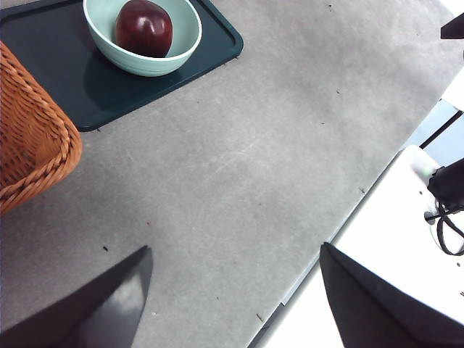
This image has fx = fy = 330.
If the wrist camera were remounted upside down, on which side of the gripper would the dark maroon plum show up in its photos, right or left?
Right
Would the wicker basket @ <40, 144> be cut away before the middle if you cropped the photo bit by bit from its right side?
No
